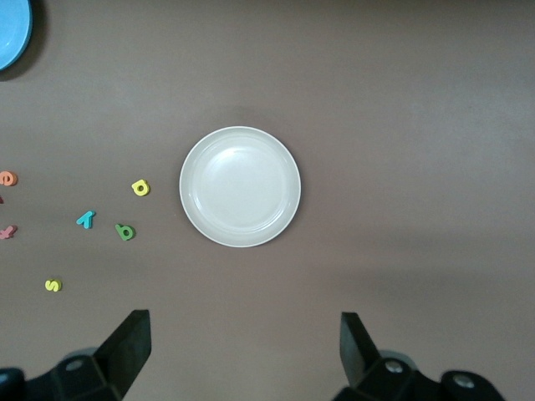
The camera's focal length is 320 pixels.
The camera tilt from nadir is 8°.
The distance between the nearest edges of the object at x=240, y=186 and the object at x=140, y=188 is 6.2 cm.
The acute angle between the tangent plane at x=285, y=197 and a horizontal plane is 26°.
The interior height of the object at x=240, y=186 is 1.8 cm.
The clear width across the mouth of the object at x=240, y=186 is 18.6 cm.
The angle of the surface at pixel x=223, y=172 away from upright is 88°.
